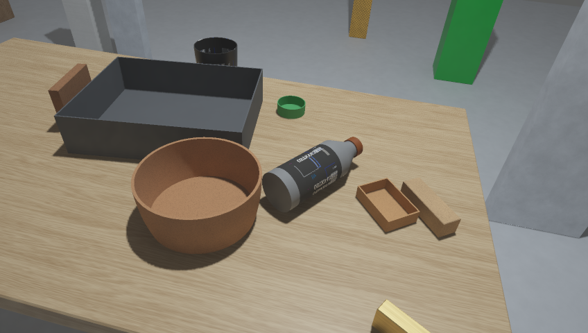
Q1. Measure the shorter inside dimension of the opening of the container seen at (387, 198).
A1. 5 cm

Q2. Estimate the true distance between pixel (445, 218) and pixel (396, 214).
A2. 6 cm

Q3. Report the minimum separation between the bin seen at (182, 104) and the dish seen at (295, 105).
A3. 3 cm

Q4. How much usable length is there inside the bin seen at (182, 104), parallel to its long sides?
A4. 27 cm

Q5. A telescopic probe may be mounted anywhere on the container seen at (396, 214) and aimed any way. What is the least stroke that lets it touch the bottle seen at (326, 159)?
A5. 3 cm

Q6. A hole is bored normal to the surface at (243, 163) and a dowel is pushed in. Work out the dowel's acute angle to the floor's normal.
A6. 85°

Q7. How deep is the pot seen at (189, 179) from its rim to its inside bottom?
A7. 6 cm

